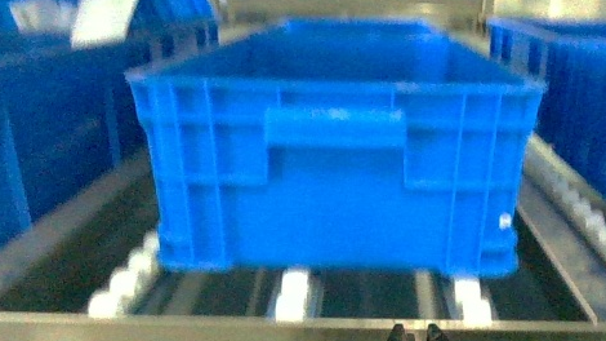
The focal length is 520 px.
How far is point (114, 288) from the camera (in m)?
0.433
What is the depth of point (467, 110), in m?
0.385
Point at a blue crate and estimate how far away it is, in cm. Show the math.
Pixel: (306, 146)
Opposite edges: (148, 143), (522, 151)
Size in pixels = sqrt((522 - 148)^2 + (151 - 143)^2) = 374 px
Physical size ≈ 29.0 cm
Depth = focal length * physical size / size in pixels = 520 * 29.0 / 374 = 40.3 cm
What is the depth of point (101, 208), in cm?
52.6
